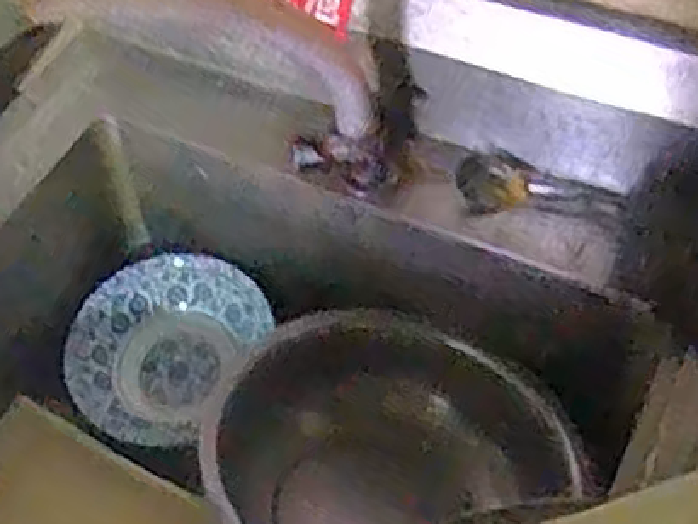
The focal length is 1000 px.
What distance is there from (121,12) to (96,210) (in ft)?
0.587

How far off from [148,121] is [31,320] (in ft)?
0.688

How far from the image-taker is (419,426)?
817 mm

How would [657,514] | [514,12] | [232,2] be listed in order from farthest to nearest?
[232,2] > [514,12] > [657,514]

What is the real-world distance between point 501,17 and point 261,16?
7.94 inches

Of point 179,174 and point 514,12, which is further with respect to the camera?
point 179,174

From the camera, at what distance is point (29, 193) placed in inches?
32.93

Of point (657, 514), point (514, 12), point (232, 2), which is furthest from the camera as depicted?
point (232, 2)

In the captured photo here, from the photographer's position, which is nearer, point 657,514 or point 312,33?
point 657,514

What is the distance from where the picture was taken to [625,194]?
770 mm

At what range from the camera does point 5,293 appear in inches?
33.70

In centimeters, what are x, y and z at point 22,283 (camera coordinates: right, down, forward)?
(-28.8, 1.9, 86.7)

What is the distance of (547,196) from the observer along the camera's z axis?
78.9cm

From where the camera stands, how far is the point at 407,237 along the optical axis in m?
0.816

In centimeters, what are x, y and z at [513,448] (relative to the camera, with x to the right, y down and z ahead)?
(12.9, 14.7, 79.4)

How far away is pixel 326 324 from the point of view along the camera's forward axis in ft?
2.762

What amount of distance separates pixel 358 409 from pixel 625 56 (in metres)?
0.341

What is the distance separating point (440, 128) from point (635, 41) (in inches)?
6.08

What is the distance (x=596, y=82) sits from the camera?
2.480 ft

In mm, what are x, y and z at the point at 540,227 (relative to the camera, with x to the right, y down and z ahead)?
(149, -27, 794)

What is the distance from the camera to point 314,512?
0.804 meters

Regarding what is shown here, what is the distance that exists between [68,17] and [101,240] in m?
0.209

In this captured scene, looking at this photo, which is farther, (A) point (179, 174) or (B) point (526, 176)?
(A) point (179, 174)
